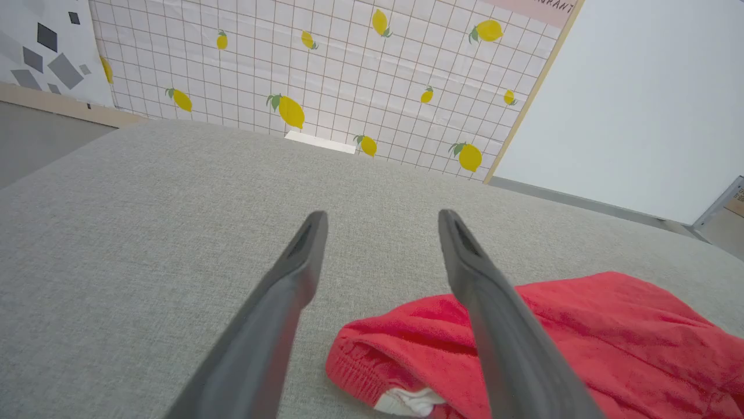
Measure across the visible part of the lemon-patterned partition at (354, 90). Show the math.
True span ≈ 130.1 cm
Edges: (111, 90), (532, 90)
Apparent span = 532 − 111 = 421 px
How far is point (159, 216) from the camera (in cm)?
24.5
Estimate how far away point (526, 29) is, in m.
0.733
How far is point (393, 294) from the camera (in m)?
0.229
